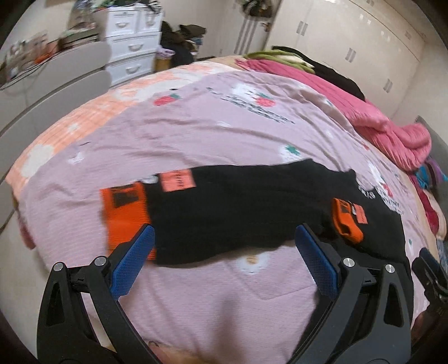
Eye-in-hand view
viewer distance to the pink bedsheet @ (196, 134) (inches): 11.7
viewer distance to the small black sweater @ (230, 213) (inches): 7.9
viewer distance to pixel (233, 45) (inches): 98.0
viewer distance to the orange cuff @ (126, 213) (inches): 6.3
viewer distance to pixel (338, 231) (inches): 8.9
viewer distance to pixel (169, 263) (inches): 6.0
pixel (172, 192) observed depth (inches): 8.2
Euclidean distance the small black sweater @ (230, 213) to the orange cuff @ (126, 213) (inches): 4.6
